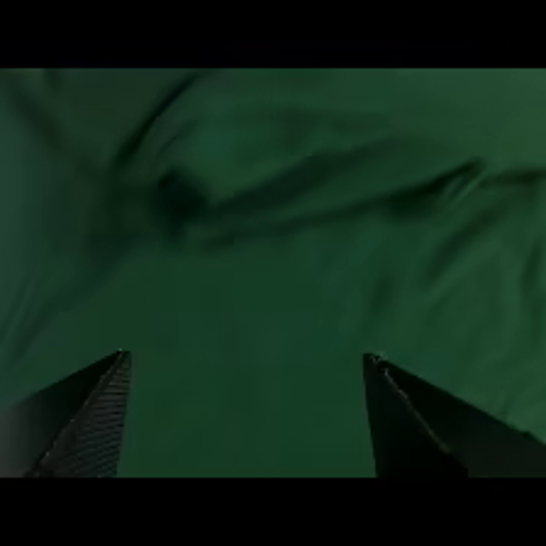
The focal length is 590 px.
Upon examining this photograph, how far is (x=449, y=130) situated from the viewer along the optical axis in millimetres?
334

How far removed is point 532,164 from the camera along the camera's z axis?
0.363 metres

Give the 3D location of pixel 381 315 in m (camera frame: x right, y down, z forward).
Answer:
(0.075, 0.019, 0.346)

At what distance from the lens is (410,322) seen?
356 mm

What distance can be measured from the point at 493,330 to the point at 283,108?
0.205 metres

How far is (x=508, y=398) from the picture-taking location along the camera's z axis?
15.79 inches

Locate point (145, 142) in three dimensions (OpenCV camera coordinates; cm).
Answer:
(-5.1, -6.6, 27.4)

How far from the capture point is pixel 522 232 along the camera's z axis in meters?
0.375

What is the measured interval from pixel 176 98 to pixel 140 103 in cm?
1.8

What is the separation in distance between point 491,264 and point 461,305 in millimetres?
33

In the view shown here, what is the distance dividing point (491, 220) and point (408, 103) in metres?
0.096

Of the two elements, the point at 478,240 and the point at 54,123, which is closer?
the point at 54,123

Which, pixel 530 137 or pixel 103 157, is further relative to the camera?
pixel 530 137

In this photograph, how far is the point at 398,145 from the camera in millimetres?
322

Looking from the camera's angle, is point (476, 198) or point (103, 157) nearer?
point (103, 157)

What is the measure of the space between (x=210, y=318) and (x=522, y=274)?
21.3 centimetres

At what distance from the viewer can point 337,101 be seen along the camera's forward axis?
0.304m

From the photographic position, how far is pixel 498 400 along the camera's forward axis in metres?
0.398

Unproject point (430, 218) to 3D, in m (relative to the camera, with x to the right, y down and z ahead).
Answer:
(0.104, -0.038, 0.346)

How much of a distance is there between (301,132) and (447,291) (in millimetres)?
139

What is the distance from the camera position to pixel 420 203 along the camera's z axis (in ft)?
1.122
